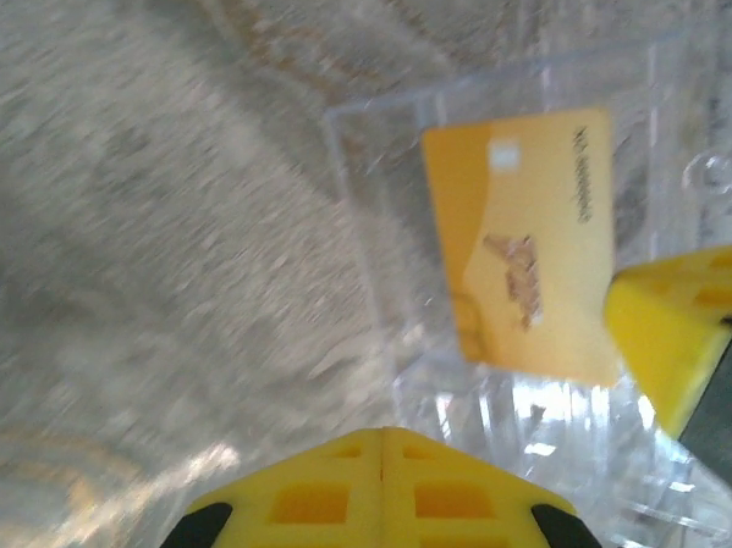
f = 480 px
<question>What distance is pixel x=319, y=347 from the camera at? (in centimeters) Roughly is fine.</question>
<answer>16 centimeters</answer>
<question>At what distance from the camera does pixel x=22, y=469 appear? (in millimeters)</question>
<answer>104 millimeters</answer>
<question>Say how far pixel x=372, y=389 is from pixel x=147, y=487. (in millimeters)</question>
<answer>80 millimeters</answer>
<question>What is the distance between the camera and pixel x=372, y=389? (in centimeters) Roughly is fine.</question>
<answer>18 centimeters</answer>
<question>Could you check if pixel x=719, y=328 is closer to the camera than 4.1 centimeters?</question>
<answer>no</answer>
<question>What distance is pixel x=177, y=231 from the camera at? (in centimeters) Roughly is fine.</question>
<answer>12 centimeters</answer>
